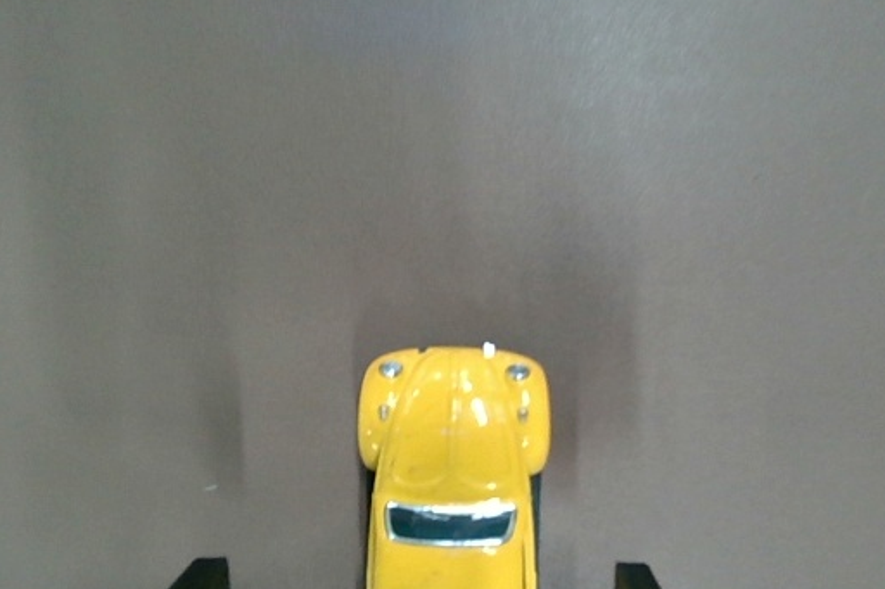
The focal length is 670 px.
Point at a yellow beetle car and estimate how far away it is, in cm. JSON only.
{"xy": [452, 417], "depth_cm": 15.2}
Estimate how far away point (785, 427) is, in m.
0.18
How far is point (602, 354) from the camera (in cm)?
18.0
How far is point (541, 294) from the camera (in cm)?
17.9
